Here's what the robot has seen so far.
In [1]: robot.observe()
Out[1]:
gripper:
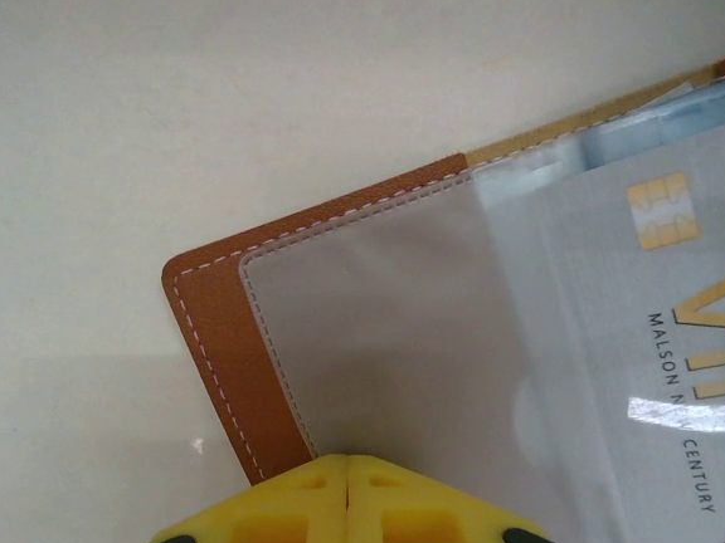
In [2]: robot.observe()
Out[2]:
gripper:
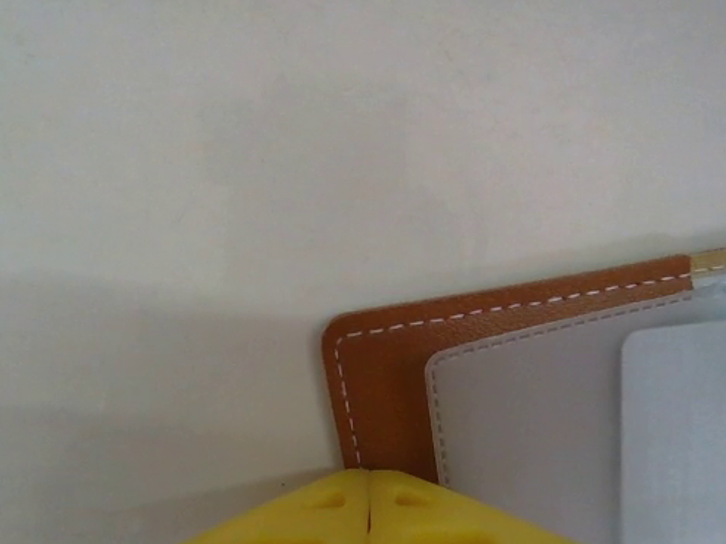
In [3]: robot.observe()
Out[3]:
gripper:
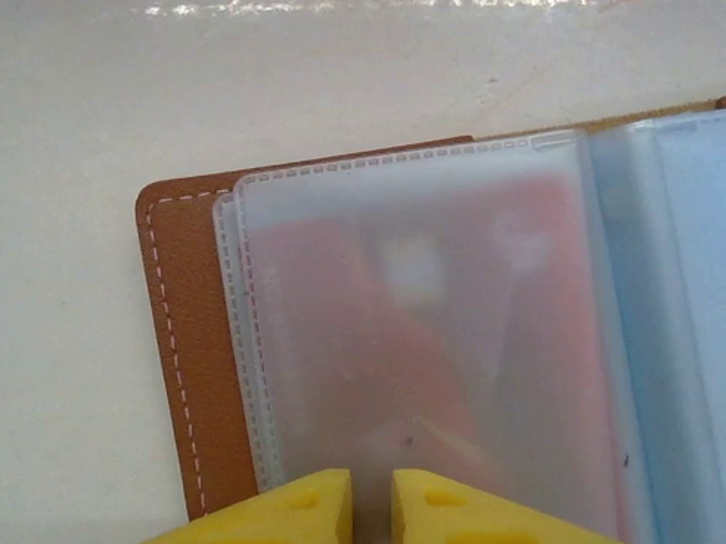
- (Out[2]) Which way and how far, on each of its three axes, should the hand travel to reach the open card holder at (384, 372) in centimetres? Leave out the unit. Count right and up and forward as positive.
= 0.2, 2.1, 0.5
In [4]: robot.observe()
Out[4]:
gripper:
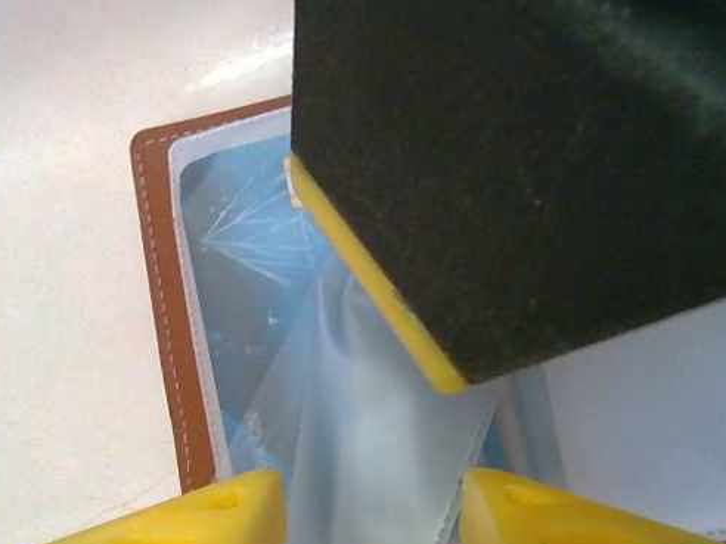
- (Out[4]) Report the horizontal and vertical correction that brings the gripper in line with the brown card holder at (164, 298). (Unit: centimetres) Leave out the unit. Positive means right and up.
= -4.9, 0.8
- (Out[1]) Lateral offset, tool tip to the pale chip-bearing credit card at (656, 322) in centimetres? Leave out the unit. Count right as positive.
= 5.6
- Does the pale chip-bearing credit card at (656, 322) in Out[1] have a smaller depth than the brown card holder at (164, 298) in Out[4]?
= Yes.
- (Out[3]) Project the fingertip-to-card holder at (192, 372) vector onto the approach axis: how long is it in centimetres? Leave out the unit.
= 1.2
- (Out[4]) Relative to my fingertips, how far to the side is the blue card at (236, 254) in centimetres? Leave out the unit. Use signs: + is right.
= -3.1
